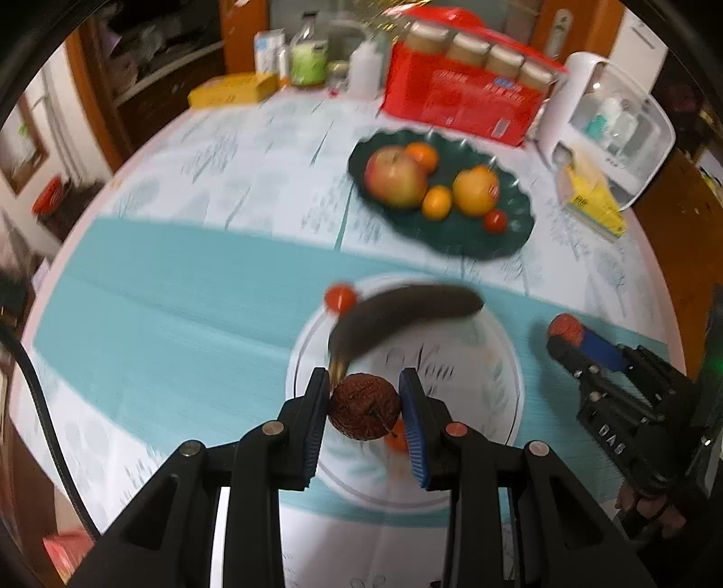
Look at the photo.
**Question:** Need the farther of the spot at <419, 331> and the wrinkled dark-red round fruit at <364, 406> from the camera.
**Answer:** The spot at <419, 331>

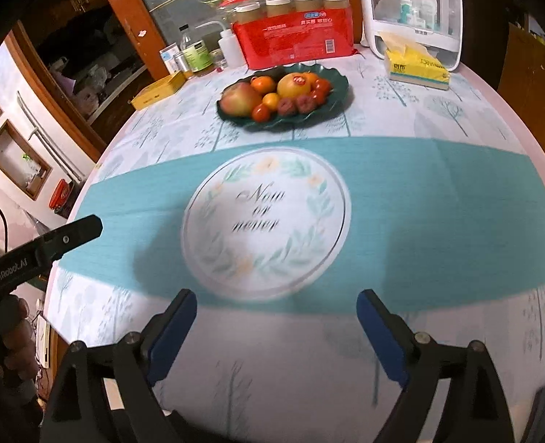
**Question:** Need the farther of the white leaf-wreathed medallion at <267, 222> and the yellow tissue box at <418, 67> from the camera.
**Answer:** The yellow tissue box

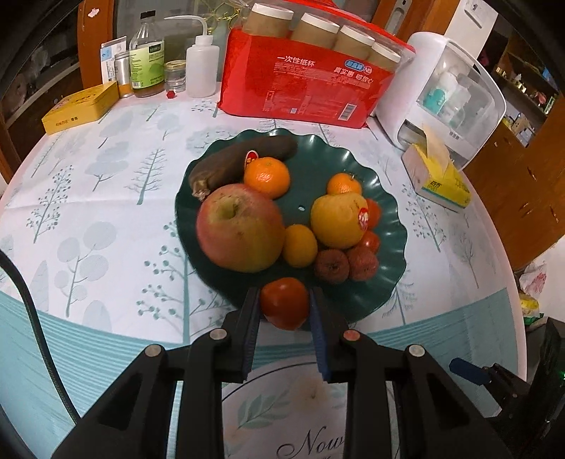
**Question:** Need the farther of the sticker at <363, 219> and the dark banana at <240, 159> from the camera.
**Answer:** The dark banana

